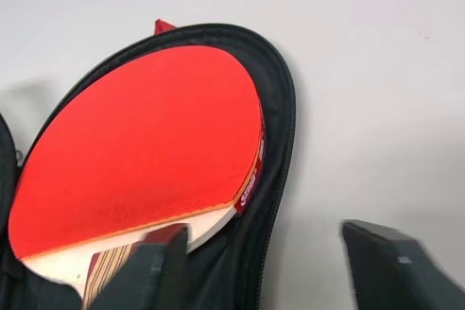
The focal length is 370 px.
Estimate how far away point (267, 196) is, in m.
0.157
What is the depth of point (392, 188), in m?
0.160
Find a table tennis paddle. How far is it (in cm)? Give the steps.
Position in the image: (156, 147)
Endpoints: (10, 238), (258, 101)
Size in pixels = √((258 − 10)² + (238 − 101)²) = 283 px
Real size ≈ 14.2 cm
Depth = focal length × real size / size in pixels = 370 × 14.2 / 283 = 18.6 cm
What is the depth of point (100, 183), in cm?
18.5
